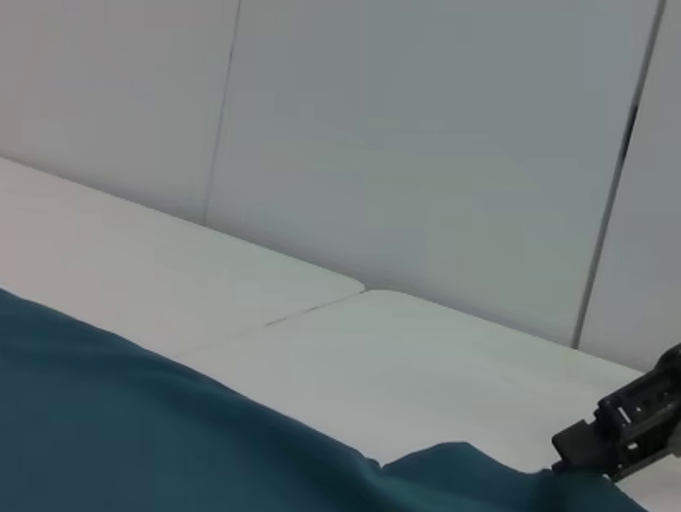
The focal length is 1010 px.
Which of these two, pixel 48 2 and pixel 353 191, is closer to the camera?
pixel 353 191

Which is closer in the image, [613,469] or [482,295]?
[613,469]

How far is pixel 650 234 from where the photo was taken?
2.665 ft

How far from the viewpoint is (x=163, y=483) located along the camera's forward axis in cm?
48.8

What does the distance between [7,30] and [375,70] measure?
1.429 ft

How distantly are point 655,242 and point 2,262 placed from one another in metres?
0.509

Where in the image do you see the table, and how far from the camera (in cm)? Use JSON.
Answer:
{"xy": [416, 350], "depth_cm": 76.5}

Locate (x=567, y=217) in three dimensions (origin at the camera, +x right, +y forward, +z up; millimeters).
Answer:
(189, 840, 32)

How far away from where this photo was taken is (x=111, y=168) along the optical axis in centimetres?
105.1

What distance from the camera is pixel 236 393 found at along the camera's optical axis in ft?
1.911

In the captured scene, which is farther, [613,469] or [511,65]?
[511,65]

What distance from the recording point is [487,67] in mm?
850

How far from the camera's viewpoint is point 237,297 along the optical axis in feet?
2.639

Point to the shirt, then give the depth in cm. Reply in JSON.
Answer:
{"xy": [86, 466], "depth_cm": 49.1}

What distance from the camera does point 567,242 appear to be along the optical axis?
843 mm

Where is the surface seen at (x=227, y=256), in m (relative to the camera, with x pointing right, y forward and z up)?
(-0.102, 0.912, 0.000)

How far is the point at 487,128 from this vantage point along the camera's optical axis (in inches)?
33.82

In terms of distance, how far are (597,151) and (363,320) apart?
0.236 m

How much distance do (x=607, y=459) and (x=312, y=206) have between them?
18.53 inches
